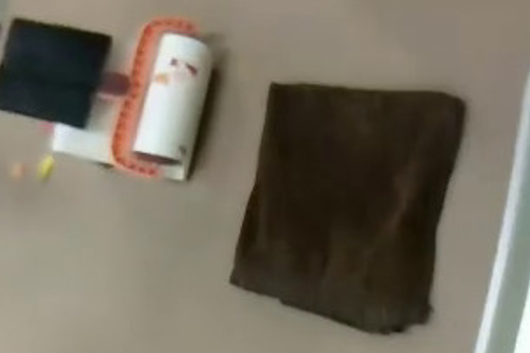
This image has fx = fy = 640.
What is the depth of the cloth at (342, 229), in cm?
44.4
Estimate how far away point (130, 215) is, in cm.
58.8
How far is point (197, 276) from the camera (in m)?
0.524
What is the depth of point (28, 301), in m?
0.688
